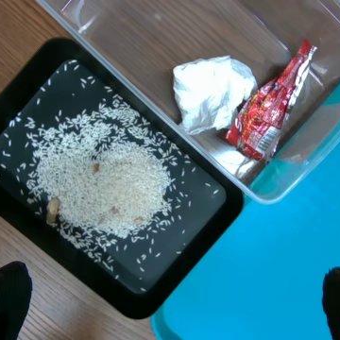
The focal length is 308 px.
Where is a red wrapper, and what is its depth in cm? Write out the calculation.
Location: (274, 99)
Opposite edges: (242, 153), (315, 48)
Size in pixels = sqrt((315 - 242)^2 + (153 - 48)^2) = 128 px
Real size ≈ 13.4 cm
Depth = focal length * real size / size in pixels = 308 * 13.4 / 128 = 32.2 cm
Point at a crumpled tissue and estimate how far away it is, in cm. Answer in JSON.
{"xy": [207, 90], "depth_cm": 31.8}
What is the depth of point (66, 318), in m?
0.364
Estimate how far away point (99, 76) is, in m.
0.351
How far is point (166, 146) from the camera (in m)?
0.360
